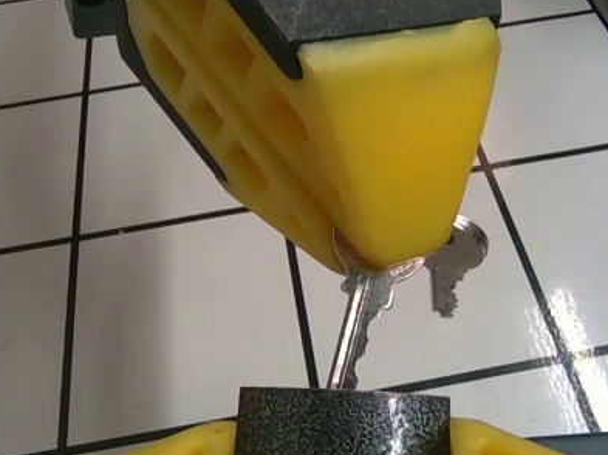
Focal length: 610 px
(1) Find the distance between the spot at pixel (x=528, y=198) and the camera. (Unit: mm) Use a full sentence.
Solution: The depth of the spot at pixel (x=528, y=198) is 284 mm.
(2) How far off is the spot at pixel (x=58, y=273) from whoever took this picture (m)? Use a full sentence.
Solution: Looking through the camera, the spot at pixel (x=58, y=273) is about 0.283 m away.
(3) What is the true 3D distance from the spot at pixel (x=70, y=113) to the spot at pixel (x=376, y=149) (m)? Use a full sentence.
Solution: Measured point to point, the spot at pixel (x=70, y=113) and the spot at pixel (x=376, y=149) are 0.292 m apart.
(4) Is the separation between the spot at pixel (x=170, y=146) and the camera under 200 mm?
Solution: No.
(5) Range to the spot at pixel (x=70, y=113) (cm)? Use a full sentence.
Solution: The depth of the spot at pixel (x=70, y=113) is 34.1 cm.
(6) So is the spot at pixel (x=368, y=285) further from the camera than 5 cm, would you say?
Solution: Yes.
